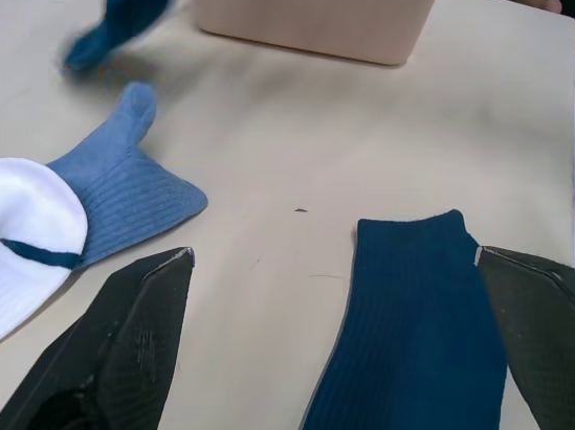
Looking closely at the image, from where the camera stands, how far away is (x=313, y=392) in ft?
0.56

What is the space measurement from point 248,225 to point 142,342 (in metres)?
0.17

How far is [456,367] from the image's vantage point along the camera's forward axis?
0.18 metres

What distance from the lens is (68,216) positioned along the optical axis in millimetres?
203

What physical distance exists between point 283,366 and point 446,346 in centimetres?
7.6

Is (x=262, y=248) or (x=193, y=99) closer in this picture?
(x=262, y=248)

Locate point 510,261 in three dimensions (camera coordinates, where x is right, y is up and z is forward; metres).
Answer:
(0.046, -0.010, 0.084)

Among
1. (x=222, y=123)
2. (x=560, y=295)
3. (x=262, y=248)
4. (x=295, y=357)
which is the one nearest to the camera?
(x=560, y=295)

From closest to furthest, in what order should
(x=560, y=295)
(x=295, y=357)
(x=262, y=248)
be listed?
(x=560, y=295)
(x=295, y=357)
(x=262, y=248)

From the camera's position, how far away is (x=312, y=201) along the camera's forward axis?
252 mm

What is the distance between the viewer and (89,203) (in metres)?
0.20

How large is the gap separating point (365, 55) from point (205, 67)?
0.14 meters

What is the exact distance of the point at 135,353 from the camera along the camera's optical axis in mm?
66

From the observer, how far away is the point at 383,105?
13.36 inches

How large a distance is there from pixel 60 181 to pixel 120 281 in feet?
0.51

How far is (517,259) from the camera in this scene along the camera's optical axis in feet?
0.27

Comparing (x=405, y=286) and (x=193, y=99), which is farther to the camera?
(x=193, y=99)

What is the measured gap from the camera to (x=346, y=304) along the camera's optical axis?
0.20 metres

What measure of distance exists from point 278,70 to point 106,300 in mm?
325

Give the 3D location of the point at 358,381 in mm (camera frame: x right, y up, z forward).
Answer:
(30, -71, 174)

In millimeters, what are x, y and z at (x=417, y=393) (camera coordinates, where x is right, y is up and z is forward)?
(55, -76, 173)

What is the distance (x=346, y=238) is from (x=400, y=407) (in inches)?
3.74

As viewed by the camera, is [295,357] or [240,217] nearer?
[295,357]
